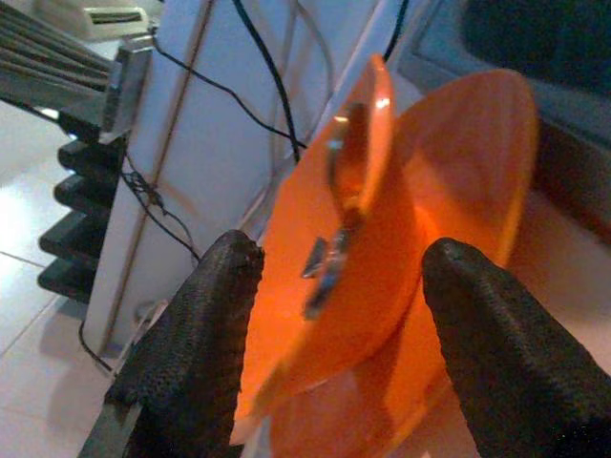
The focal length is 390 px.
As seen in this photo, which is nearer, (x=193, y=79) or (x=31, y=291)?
(x=193, y=79)

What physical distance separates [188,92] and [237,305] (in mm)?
414

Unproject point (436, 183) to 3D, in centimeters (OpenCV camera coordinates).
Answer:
(6.4, -2.3, 19.2)

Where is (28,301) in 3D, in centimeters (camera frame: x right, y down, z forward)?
(-53.3, 13.7, 72.9)

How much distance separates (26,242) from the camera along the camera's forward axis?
829 millimetres

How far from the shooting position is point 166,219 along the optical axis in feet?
1.753

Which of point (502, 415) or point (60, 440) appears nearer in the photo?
point (502, 415)

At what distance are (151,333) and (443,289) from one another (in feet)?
0.206

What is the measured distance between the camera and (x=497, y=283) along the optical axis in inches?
2.94

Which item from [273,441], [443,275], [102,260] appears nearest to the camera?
[443,275]

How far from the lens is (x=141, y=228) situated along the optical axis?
1.786ft

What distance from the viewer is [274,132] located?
0.449 metres

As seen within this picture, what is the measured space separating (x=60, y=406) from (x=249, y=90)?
1.936 feet

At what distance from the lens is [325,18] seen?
40.4 cm

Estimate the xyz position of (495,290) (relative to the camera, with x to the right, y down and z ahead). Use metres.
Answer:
(0.036, 0.012, 0.073)

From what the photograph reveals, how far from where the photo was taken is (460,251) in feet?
0.291

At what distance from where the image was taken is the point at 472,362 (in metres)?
0.076

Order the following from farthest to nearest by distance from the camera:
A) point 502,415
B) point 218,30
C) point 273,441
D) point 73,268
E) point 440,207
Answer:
point 73,268 > point 218,30 > point 273,441 > point 440,207 > point 502,415

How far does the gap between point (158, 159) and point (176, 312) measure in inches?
17.88

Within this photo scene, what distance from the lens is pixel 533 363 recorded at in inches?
2.40

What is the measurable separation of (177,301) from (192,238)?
49.5 cm

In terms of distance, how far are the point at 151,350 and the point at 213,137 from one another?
16.87 inches
